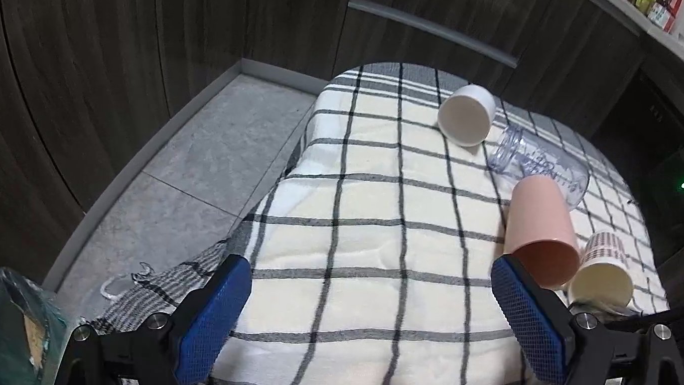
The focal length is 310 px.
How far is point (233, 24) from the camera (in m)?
0.95
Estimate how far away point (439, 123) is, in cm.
39.2
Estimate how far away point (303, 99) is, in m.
1.18
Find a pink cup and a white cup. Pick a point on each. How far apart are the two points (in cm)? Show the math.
Pink cup: pixel (540, 235), depth ≈ 22.9 cm
White cup: pixel (465, 117), depth ≈ 36.9 cm
Difference in the image plane ≈ 12.3 cm
Depth difference = 36.9 - 22.9 = 14.0 cm
Straight-line distance = sqrt(difference in the image plane^2 + depth difference^2) = sqrt(12.3^2 + 14.0^2) = 18.6 cm
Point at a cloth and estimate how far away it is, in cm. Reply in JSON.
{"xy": [370, 357], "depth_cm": 19.2}
